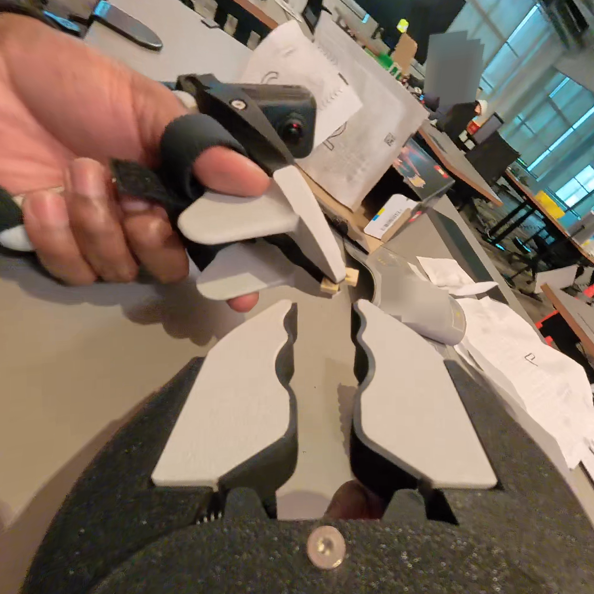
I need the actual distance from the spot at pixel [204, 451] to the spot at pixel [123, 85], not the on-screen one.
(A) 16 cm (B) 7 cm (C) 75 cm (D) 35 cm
A
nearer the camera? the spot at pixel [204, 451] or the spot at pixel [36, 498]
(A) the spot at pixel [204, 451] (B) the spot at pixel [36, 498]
A
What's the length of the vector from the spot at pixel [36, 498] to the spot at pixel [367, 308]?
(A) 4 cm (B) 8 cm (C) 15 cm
C
